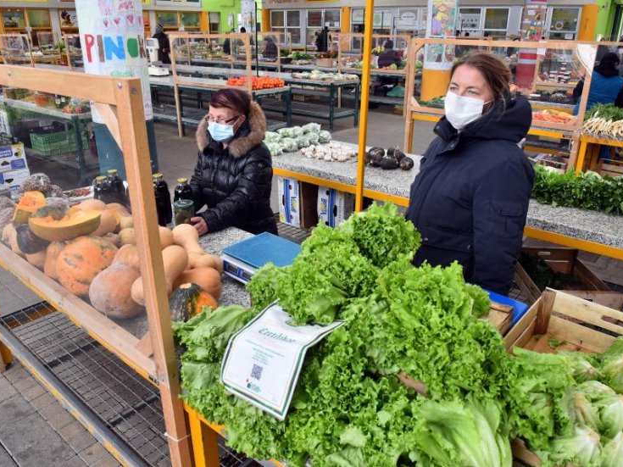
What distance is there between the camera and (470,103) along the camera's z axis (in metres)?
2.29

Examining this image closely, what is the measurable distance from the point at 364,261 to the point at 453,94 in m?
1.23

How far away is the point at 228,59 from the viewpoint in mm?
15035

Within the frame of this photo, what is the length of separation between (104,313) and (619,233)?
3069 millimetres

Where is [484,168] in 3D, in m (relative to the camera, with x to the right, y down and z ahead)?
(0.77, -0.29, 2.18)

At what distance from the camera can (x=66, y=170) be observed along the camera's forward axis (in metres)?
2.34

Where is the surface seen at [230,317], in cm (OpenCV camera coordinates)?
(-25, 26, 153)

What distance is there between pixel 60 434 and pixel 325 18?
76.6 feet

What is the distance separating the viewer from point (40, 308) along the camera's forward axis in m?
3.25

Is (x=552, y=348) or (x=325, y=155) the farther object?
(x=325, y=155)

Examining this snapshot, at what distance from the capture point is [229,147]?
3213 millimetres

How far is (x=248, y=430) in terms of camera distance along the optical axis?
133cm

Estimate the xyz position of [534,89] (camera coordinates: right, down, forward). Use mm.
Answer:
(3972, -2566, 8756)

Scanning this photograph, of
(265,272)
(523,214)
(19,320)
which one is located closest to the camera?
(265,272)

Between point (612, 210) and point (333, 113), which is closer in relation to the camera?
point (612, 210)

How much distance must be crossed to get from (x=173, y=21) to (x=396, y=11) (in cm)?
1194

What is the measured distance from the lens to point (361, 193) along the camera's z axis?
3.27 metres

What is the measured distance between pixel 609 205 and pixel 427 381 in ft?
9.99

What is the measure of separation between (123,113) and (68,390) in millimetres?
1795

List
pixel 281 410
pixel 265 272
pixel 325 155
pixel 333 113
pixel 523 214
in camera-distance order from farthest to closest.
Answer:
pixel 333 113 > pixel 325 155 > pixel 523 214 > pixel 265 272 > pixel 281 410

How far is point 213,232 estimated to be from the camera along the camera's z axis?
291 cm

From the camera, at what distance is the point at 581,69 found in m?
5.82
